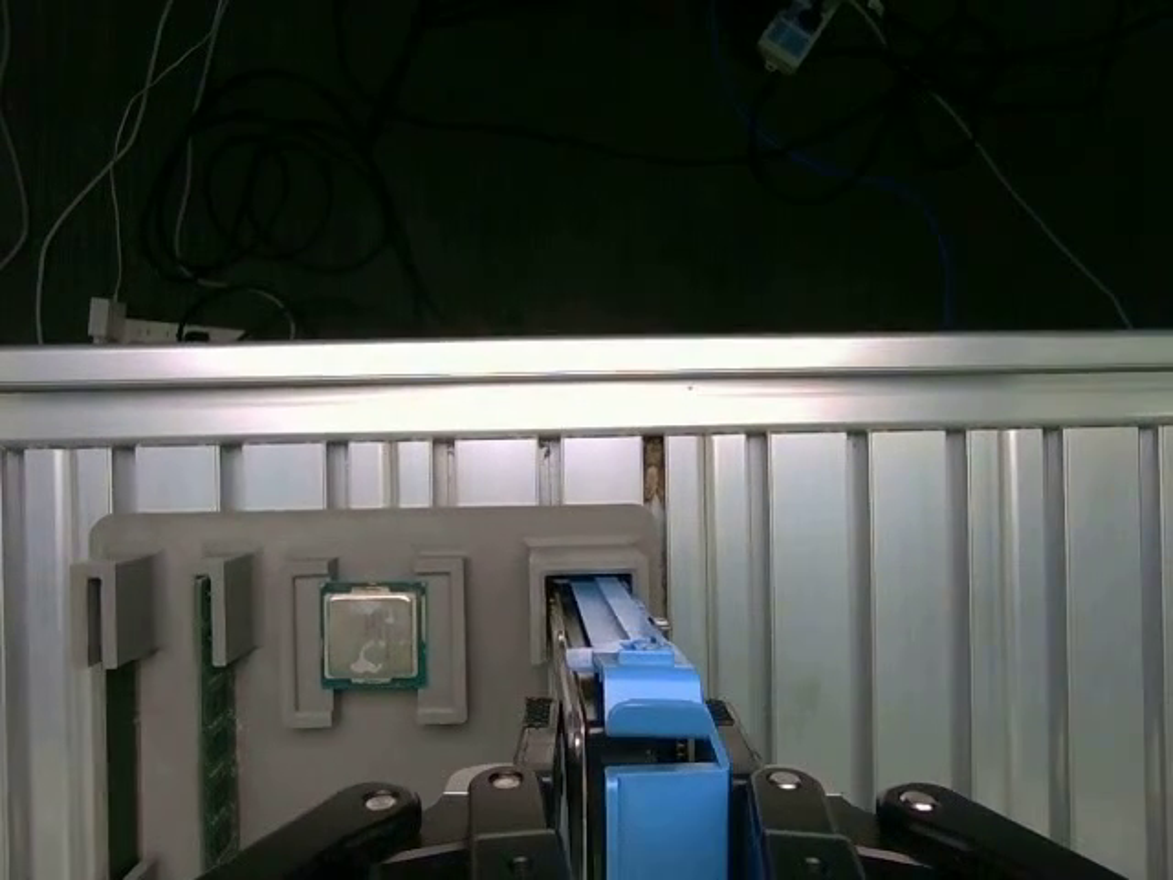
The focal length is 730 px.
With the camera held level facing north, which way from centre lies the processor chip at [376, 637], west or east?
west
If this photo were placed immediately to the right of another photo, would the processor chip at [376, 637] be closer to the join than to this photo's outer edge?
yes
